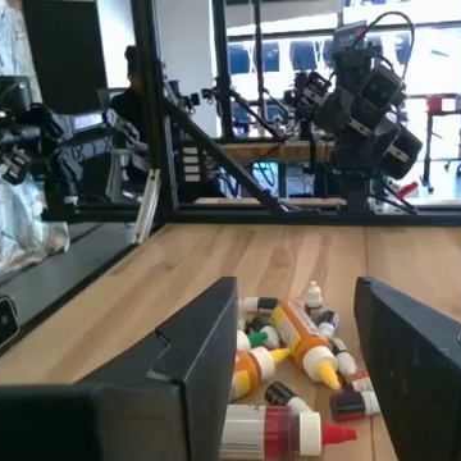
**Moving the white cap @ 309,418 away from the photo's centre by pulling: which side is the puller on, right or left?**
right

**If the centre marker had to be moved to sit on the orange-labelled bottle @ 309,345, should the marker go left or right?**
right

